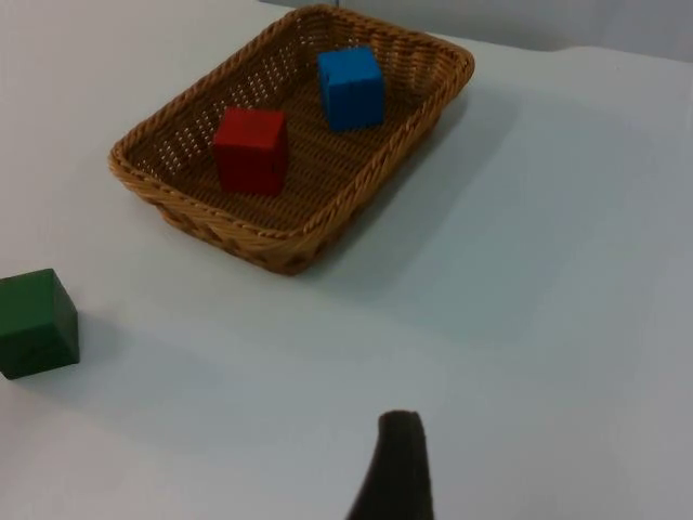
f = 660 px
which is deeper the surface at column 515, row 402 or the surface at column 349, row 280 the surface at column 349, row 280
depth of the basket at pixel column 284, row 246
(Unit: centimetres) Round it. 45 cm
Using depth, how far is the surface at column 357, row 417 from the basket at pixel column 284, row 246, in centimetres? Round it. 12 cm
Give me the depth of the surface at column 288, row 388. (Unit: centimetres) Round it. 45 cm
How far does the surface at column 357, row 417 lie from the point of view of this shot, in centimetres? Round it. 43 cm
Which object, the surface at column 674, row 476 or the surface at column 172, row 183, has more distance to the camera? the surface at column 172, row 183
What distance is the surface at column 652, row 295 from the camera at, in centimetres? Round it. 49 cm
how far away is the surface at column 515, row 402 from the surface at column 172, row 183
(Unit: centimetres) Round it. 33 cm
